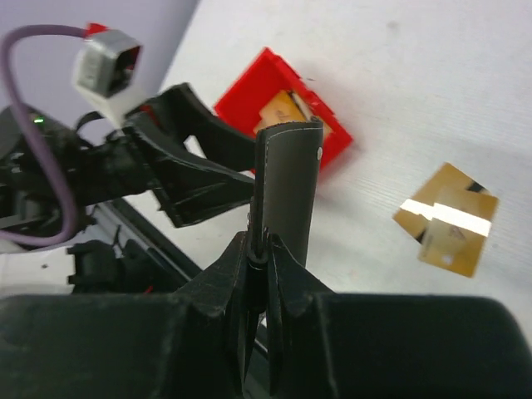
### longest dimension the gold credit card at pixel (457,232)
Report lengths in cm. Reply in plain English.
Around 8.4 centimeters long.

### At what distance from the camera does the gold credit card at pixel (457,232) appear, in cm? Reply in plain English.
I'd say 33.5 centimeters.

